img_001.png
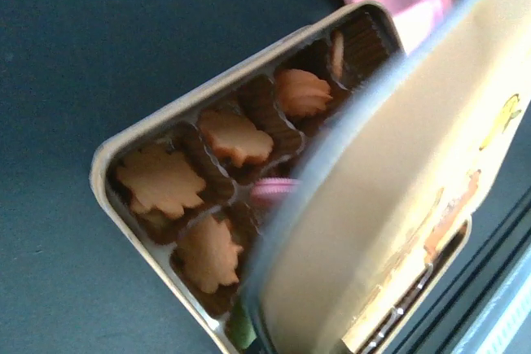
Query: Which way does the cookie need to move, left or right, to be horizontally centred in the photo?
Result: right
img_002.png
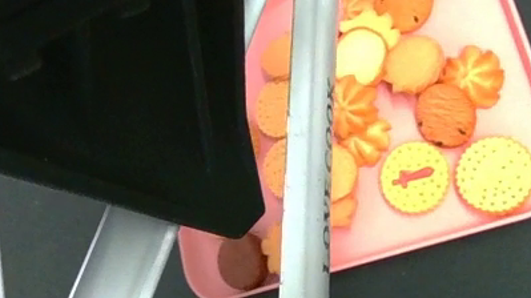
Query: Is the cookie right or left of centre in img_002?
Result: right
